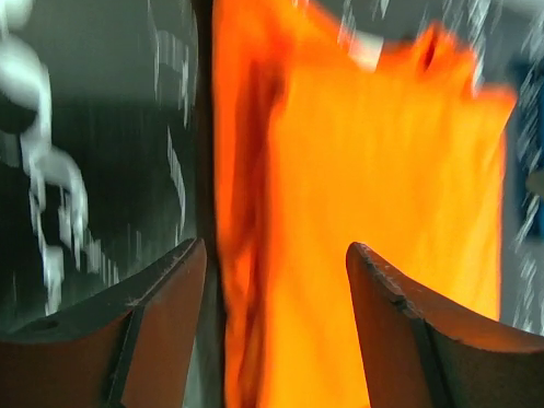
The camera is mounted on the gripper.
The depth of the surface at [325, 27] is 234 millimeters.
From the viewpoint of this photo, the surface at [92, 102] is 164 millimeters away.
From where the picture was taken, the surface at [301, 282] is about 205 millimeters away.
Measured from the camera, the farther of the surface at [307, 345] and the surface at [116, 1] is the surface at [307, 345].
Checking the surface at [138, 275] against the surface at [272, 328], the farther from the camera turns out to be the surface at [272, 328].
